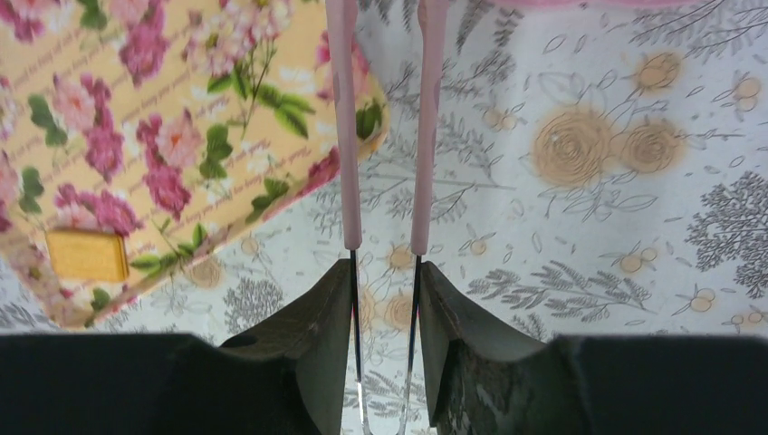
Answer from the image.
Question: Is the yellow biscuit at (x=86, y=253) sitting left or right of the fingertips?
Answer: Left

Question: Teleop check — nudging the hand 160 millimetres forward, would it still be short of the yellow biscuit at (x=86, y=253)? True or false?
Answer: False

